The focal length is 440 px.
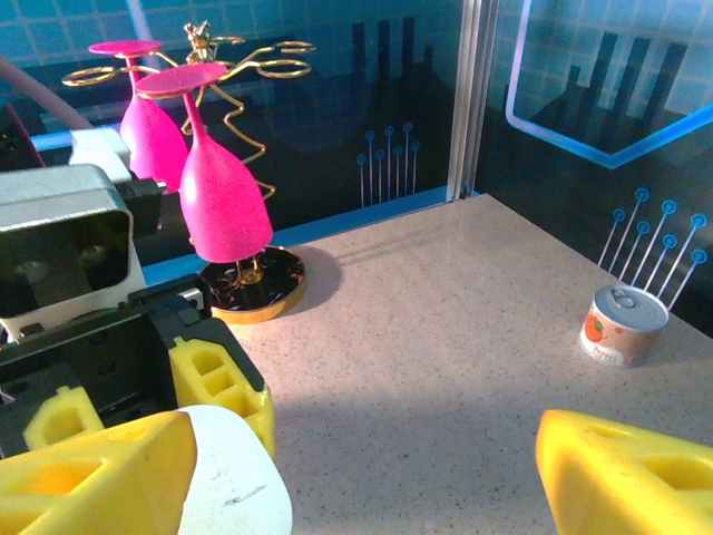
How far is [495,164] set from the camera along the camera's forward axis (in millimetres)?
793

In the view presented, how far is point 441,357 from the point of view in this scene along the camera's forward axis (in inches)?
20.24

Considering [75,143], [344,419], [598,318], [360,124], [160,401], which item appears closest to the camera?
[75,143]

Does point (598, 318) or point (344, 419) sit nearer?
point (344, 419)

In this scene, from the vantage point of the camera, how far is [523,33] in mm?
661

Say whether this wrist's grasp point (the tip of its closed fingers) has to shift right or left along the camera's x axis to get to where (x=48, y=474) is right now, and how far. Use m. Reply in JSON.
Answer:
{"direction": "left", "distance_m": 0.052}

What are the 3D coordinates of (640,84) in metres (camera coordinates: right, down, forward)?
(0.342, -0.228, 0.523)

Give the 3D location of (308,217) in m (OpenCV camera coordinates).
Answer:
(-0.090, -0.097, 0.783)

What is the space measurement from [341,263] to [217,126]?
269 mm

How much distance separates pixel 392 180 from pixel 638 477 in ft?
2.568

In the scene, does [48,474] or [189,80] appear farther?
[189,80]

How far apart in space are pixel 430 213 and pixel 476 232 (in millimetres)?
95

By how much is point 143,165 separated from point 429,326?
421 millimetres

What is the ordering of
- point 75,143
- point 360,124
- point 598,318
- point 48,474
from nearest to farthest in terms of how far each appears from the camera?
point 48,474 → point 75,143 → point 598,318 → point 360,124

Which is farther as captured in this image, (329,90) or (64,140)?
(329,90)

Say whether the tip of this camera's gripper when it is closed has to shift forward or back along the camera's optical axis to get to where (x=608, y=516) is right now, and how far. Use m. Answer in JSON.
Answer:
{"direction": "back", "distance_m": 0.025}

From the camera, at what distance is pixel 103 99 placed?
553mm

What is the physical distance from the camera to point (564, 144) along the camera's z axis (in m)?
0.645

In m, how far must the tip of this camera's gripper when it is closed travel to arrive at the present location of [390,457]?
0.354

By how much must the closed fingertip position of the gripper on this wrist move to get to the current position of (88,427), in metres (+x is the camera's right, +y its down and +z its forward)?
(-0.088, 0.015, 0.046)

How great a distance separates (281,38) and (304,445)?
53.2cm

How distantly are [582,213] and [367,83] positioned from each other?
389 millimetres

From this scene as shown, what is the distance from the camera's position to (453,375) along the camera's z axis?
49.2cm

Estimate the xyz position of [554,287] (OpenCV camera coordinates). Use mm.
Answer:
(274, 21, 607)

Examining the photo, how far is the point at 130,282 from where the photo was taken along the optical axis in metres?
0.184

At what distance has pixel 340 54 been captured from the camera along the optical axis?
2.150 ft

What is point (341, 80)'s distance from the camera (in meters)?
0.678
